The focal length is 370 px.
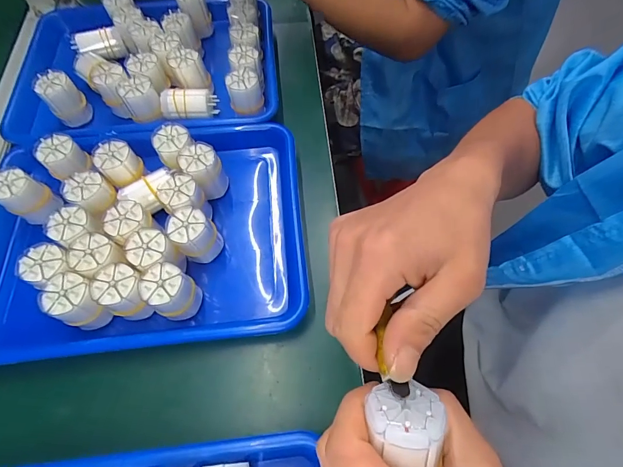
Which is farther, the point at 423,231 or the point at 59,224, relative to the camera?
the point at 59,224

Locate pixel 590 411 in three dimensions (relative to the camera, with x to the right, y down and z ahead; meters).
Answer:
(0.202, 0.129, 0.259)

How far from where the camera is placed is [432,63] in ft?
2.058

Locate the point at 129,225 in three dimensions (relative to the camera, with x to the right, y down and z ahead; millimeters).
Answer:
(-170, -8, 355)

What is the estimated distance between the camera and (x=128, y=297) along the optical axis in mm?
326

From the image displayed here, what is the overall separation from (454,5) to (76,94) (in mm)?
479

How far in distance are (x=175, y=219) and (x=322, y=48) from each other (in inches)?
27.38

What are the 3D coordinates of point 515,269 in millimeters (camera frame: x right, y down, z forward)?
(186, 32, 328)

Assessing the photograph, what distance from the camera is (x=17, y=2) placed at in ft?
1.923

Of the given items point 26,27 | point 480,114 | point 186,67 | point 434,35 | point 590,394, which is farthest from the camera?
point 480,114

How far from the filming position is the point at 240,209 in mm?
427

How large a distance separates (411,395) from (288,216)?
261 millimetres

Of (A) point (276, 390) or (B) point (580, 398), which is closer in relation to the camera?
(B) point (580, 398)

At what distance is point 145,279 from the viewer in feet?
1.080

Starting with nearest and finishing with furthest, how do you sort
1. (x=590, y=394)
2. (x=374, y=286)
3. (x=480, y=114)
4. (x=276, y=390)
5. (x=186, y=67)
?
1. (x=374, y=286)
2. (x=590, y=394)
3. (x=276, y=390)
4. (x=186, y=67)
5. (x=480, y=114)

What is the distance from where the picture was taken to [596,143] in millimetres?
267

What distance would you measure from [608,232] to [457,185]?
113 mm

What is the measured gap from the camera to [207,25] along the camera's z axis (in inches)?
21.42

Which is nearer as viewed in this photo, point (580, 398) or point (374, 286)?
point (374, 286)

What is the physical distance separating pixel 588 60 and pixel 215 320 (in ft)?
1.372

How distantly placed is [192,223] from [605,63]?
1.202ft

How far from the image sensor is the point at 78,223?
35.7cm

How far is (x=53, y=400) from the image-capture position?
0.350m
